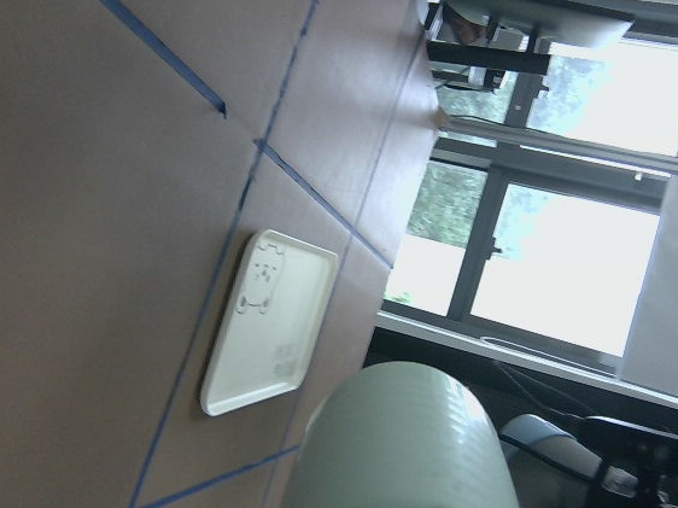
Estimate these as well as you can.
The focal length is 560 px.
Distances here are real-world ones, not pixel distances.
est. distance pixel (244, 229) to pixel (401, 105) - 558 mm
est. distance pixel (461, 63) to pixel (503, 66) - 91 mm
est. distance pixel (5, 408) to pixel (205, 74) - 297 mm
